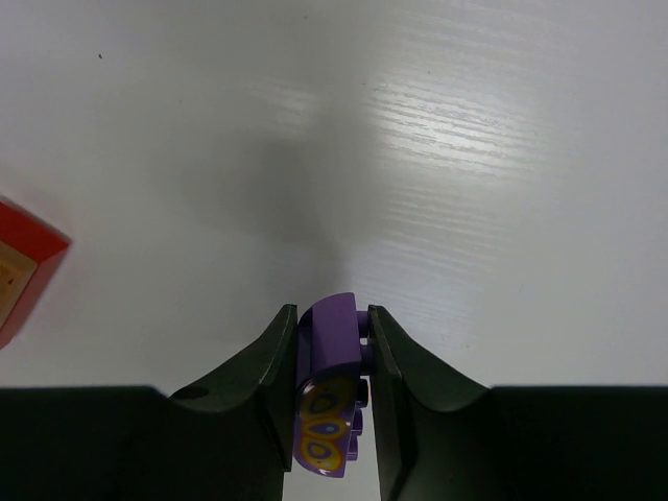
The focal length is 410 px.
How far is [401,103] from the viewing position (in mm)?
155

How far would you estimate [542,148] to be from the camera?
161mm

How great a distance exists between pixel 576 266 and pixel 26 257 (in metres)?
0.225

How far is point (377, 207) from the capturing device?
6.68 inches

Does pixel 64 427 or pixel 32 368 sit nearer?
pixel 64 427

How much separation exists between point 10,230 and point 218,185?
0.267ft

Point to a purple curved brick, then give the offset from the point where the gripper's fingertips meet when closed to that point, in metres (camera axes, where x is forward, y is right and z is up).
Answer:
[332,360], offset (-0.031, 0.000, -0.009)

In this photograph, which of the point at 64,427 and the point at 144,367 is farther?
the point at 144,367

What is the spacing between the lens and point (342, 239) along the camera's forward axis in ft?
0.575

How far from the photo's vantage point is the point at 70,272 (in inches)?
7.08

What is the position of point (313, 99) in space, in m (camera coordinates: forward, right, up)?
(0.154, -0.011, 0.059)

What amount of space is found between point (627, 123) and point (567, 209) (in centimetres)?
3.8

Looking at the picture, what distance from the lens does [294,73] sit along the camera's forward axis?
0.492 ft

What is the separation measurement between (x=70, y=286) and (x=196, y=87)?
0.107m

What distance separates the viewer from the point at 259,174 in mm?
164

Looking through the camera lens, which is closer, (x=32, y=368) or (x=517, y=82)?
(x=517, y=82)

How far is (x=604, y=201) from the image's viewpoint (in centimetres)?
17.0

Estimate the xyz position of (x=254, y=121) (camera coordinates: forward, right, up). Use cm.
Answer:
(15.6, -3.3, 5.1)
